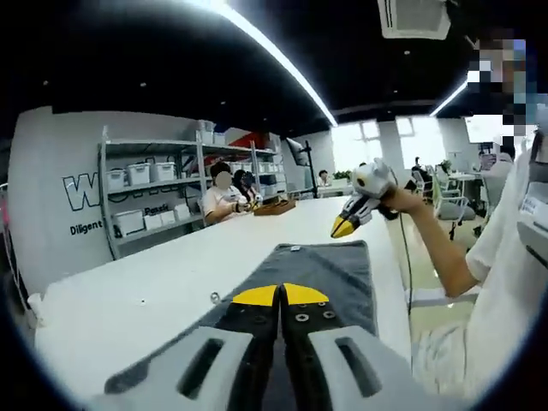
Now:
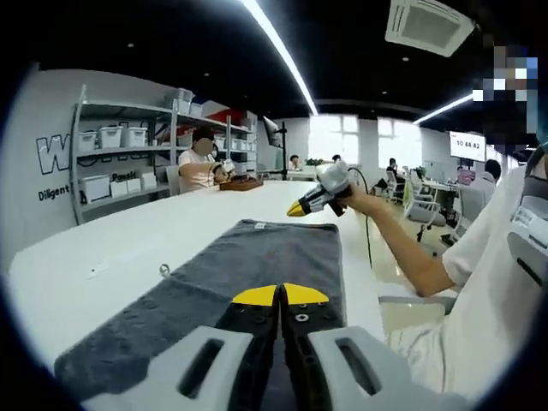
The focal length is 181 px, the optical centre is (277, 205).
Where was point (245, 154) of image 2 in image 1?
[273, 176]
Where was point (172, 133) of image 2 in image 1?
[200, 163]
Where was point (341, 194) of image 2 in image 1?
moved
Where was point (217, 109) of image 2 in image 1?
[239, 135]
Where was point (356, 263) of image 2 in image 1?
[385, 272]
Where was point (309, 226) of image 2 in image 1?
[341, 244]
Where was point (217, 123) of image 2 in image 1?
[242, 149]
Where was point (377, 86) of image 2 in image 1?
[387, 85]
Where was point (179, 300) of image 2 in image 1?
hidden
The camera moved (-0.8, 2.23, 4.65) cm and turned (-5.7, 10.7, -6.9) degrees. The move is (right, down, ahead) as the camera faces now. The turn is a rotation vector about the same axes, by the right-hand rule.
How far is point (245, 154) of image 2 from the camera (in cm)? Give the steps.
Same point in image 1: (273, 176)
Lens distortion: small
With the camera's turn undone = (273, 176) rotated by (5.7, -10.7, 6.9) degrees = (243, 154)
Disparity in x = 243 − 245 = -2 px, too small to triangulate
Estimated depth ≈ 468.8 cm
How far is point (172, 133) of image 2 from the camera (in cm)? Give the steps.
Same point in image 1: (200, 163)
Lens distortion: too large to triangulate
Estimated depth ≈ 215.3 cm
